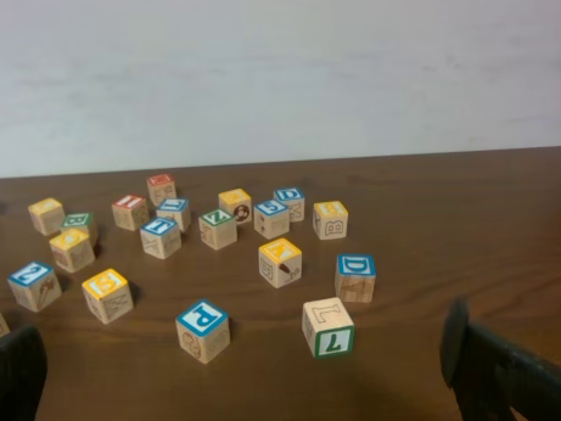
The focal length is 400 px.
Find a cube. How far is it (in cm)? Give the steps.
Pixel: (326, 323)
Opposite edges: (322, 299), (333, 355)
Size in the image = sqrt((333 - 322)**2 + (355 - 299)**2) = 57 px
Actual size ~ 4.2 cm
Distance from the camera = focal length * actual size / size in the image = 400 * 4.2 / 57 = 29.5 cm
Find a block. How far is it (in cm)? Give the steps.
Pixel: (202, 321)
Opposite edges: (185, 311), (223, 349)
Size in the image = sqrt((223 - 185)**2 + (349 - 311)**2) = 54 px
Actual size ~ 4.1 cm
Distance from the camera = focal length * actual size / size in the image = 400 * 4.1 / 54 = 30.4 cm
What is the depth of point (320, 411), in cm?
26.3
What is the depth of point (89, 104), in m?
0.57
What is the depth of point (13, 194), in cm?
57.0
